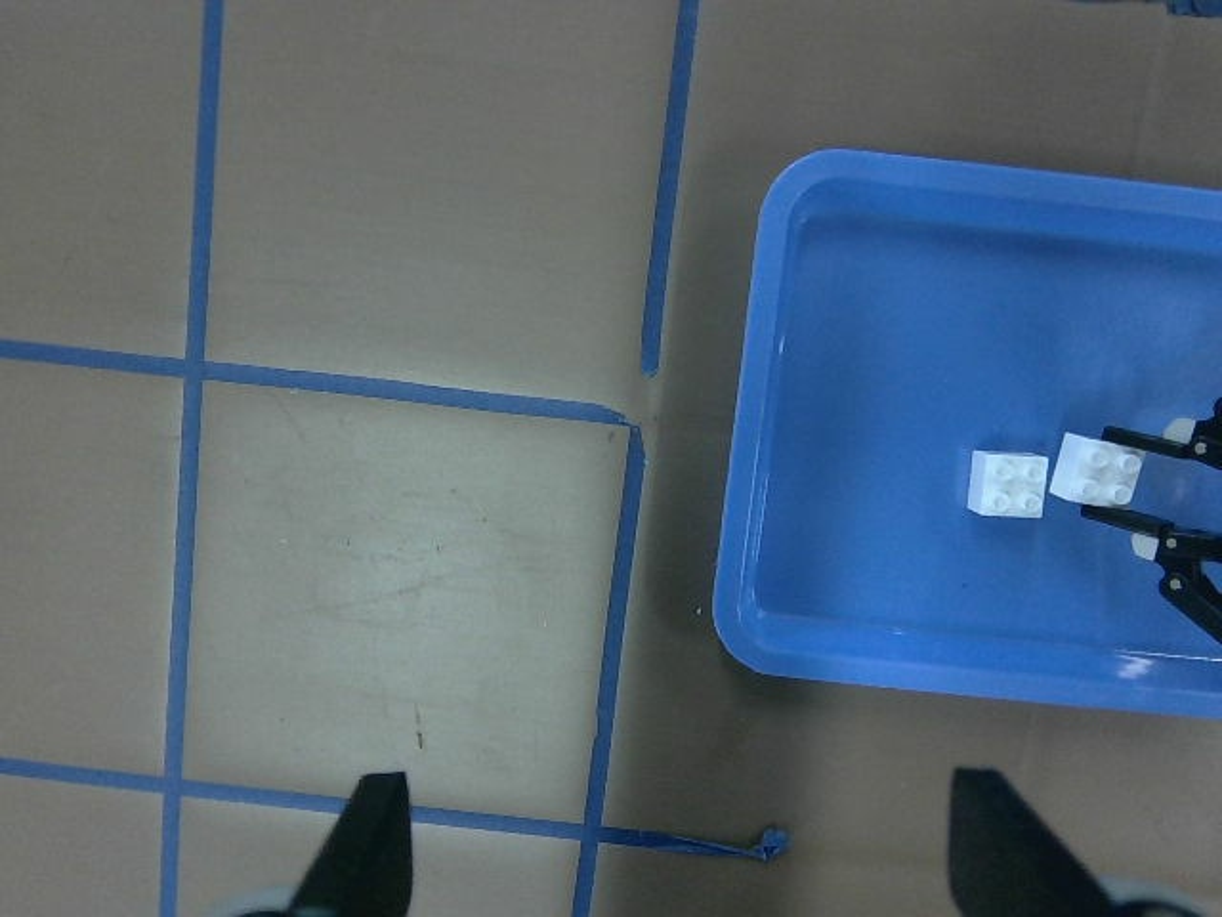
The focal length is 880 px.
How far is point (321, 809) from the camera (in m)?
0.51
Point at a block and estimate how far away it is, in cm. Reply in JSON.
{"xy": [1007, 478], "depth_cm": 45.6}
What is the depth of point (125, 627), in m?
0.49
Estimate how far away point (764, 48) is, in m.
0.45
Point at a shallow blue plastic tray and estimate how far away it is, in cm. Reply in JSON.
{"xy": [948, 310], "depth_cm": 46.7}
